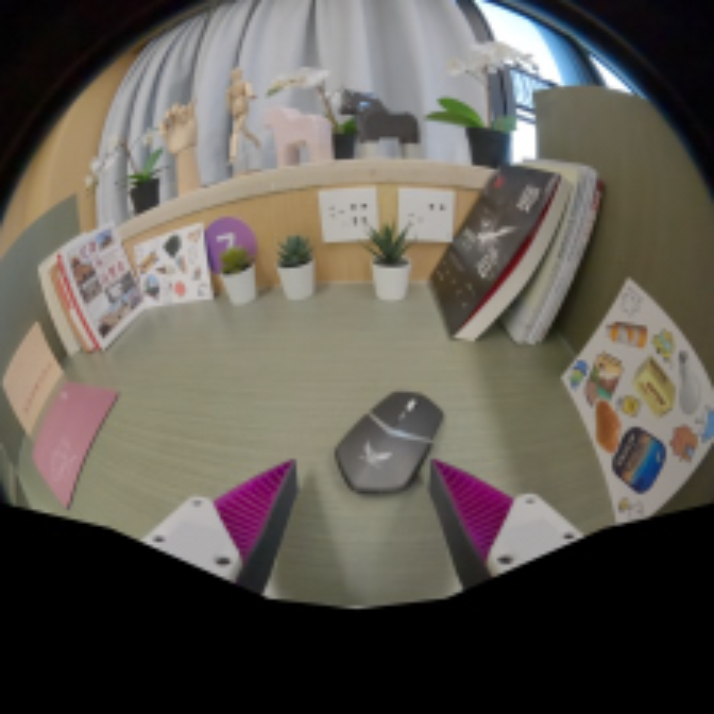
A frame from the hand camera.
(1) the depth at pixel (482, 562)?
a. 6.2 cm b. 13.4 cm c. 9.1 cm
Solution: a
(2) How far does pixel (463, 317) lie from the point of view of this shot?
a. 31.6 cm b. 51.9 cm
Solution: a
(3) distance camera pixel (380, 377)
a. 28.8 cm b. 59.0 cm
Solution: a
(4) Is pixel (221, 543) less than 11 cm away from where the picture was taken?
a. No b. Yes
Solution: b
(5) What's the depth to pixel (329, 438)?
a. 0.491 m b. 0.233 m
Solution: b
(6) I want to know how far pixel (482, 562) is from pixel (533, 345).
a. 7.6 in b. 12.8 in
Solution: b
